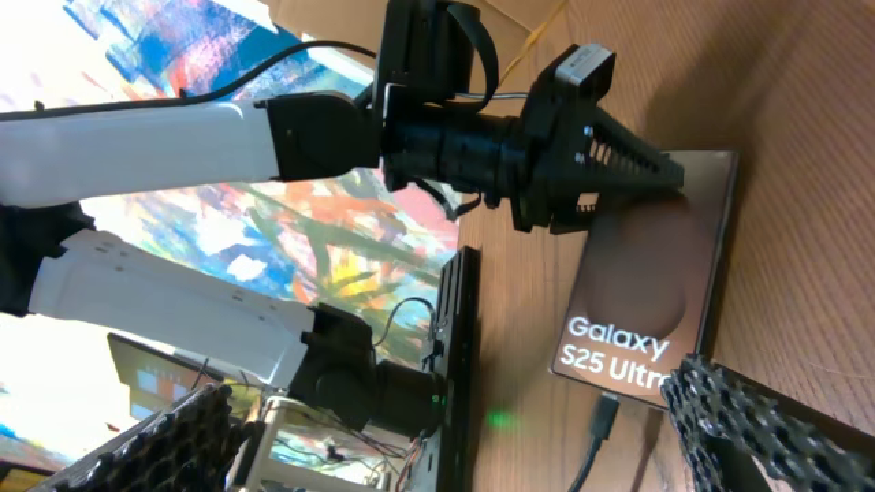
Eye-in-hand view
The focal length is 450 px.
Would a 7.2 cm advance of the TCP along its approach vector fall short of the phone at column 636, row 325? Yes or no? Yes.
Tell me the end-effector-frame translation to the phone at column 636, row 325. Measured from the fingertips in the gripper frame, the phone at column 636, row 325 lies 11.9 cm right, 8.1 cm down and 14.6 cm forward.
